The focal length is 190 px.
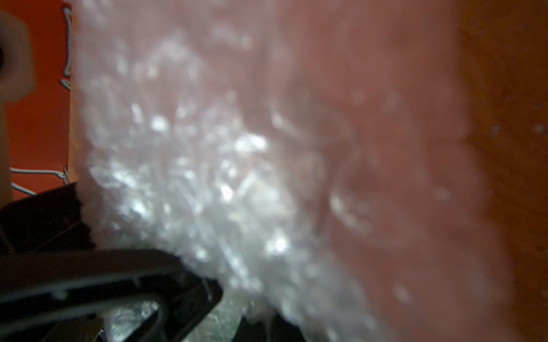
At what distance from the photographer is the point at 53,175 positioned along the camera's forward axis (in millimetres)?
444

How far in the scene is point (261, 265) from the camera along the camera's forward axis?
0.076 metres

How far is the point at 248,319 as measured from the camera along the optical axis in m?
0.064

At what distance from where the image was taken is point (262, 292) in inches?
2.85

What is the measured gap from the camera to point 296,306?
6.7 cm

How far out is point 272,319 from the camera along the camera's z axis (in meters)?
0.065

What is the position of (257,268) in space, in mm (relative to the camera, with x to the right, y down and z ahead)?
(-4, 37, 77)

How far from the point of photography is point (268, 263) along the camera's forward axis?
7.5 centimetres

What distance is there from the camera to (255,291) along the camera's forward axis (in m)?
0.075

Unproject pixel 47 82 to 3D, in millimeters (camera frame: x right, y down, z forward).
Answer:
(-420, -153, 363)

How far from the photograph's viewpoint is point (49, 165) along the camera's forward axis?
16.90 inches
